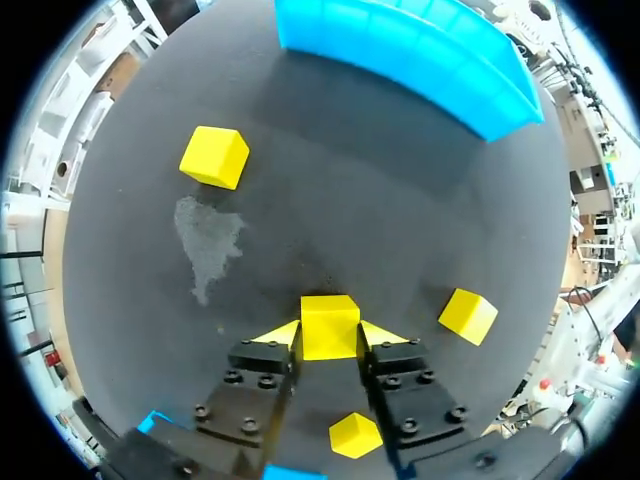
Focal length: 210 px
- Would you say pixel x=343, y=114 lies more than 0.06 meters from where the camera is? Write 1 for yes and 0 for no.
- 1
- Calculate the distance from pixel x=505, y=286 to pixel x=351, y=247.
- Measured point to point, pixel x=505, y=286 and pixel x=351, y=247 are 0.162 meters apart.
- Which one is less deep in the scene, pixel x=362, y=325 or pixel x=351, y=247?
- Comparing how far pixel x=362, y=325 and pixel x=351, y=247 are from the camera, the nearer is pixel x=362, y=325.
